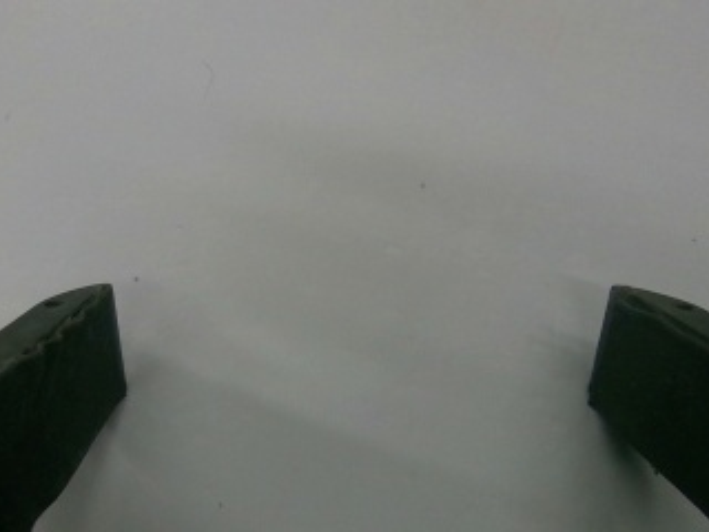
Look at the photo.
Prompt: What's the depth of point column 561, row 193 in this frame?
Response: 12.1 cm.

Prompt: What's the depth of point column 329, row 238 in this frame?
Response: 11.3 cm.

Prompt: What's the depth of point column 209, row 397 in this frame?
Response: 9.7 cm.

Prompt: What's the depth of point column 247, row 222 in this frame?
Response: 11.3 cm.

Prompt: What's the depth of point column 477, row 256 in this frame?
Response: 11.4 cm.

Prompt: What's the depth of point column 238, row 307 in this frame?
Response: 10.5 cm.

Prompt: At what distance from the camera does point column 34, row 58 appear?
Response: 12.8 cm.

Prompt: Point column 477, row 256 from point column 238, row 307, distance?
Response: 5.6 cm.

